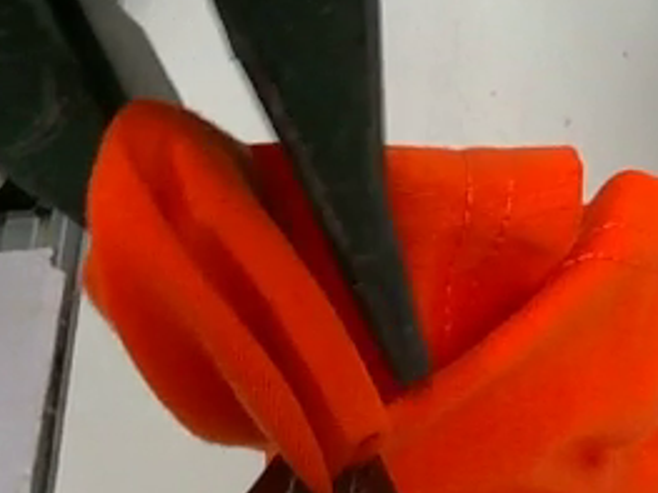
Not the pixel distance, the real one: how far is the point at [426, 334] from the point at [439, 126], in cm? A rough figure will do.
39 cm.
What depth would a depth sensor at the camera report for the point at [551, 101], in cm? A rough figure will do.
51 cm.
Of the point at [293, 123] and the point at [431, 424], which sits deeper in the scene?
The point at [431, 424].
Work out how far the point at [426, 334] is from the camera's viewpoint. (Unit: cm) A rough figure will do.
15 cm.
